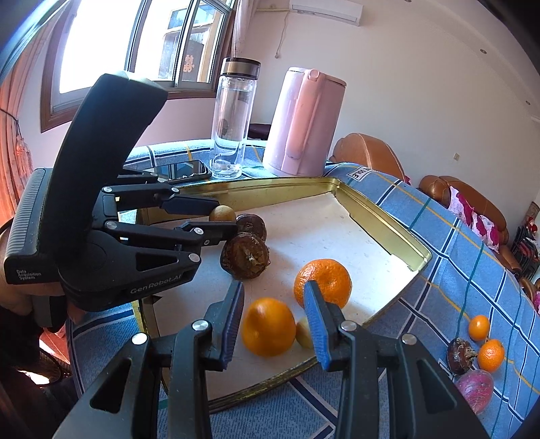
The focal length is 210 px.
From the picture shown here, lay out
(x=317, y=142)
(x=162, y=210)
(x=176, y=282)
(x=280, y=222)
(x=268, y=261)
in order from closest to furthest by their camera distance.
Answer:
(x=176, y=282) < (x=268, y=261) < (x=162, y=210) < (x=280, y=222) < (x=317, y=142)

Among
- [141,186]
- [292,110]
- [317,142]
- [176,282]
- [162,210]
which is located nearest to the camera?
[176,282]

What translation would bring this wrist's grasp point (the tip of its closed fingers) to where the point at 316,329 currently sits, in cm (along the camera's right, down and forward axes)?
(1.8, 0.7, -4.5)

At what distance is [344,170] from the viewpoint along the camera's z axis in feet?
1.424

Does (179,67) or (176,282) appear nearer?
(176,282)

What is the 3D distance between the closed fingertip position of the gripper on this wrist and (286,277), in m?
0.065

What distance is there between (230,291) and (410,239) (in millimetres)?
231

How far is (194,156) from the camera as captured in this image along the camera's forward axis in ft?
1.247

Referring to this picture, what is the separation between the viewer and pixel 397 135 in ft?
6.310

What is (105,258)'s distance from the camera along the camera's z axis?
0.076 meters

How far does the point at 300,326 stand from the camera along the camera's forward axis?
13.1 cm

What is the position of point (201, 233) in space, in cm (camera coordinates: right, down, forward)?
(-5.0, 0.1, 14.0)

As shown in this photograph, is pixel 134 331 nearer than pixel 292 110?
Yes

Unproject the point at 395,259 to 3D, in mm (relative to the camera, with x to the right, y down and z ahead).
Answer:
(165, 36, 243)

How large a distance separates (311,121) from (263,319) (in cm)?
30.1

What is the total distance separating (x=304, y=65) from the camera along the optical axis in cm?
174.7

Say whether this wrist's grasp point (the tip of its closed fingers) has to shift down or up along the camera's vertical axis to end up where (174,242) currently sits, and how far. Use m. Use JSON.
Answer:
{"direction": "up", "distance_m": 0.030}

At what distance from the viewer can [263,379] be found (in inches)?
4.42

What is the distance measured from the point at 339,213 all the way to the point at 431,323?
20.7 cm

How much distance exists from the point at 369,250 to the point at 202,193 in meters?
0.218

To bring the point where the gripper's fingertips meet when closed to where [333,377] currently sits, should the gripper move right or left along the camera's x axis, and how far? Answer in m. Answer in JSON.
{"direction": "right", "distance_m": 0.045}

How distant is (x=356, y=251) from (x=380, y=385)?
0.542ft

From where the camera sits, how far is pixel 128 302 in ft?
0.274

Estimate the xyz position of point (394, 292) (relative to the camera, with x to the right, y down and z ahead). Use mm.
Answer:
(137, 68, 198)

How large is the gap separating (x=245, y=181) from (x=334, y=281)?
0.154 meters

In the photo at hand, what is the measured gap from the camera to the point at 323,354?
0.220 ft

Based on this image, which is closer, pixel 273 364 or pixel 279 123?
pixel 273 364
